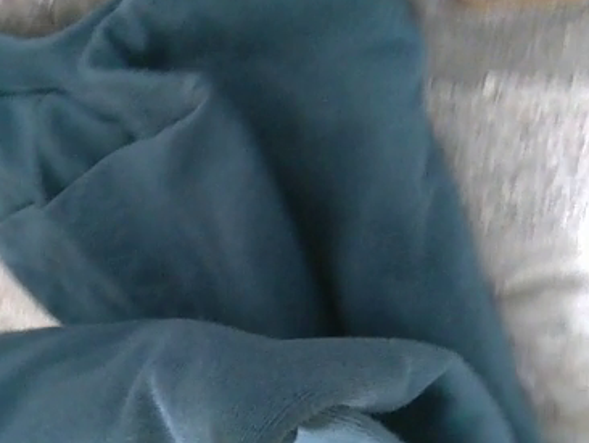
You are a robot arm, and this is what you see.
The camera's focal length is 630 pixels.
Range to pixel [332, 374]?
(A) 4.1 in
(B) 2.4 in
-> A
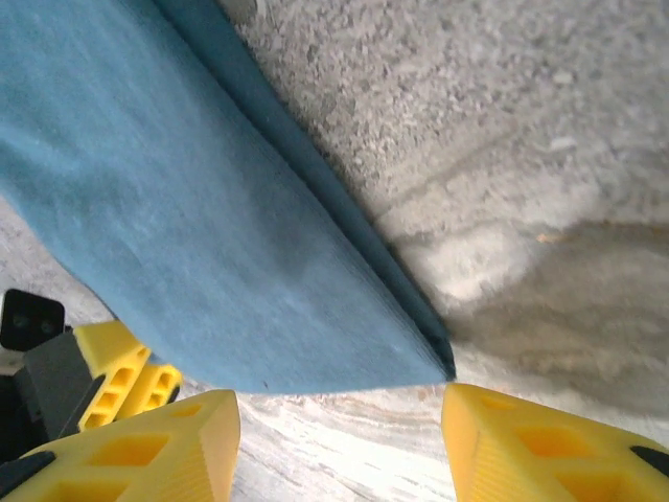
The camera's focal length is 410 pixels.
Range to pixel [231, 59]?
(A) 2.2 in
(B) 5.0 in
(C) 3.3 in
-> C
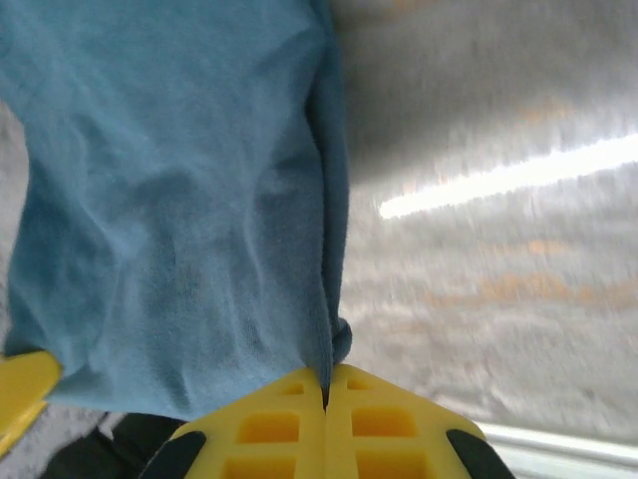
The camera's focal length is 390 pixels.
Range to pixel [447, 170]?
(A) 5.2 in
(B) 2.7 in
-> A
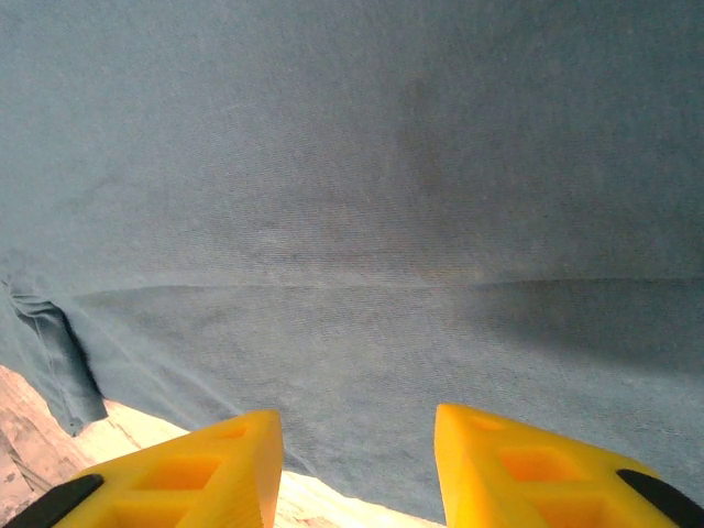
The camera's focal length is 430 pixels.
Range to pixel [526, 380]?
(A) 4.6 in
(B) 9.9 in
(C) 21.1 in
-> A
